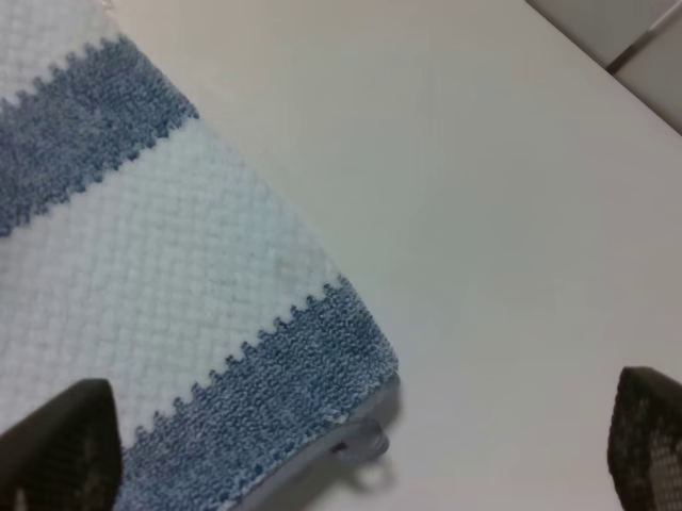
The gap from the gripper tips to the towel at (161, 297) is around 0.158 m.
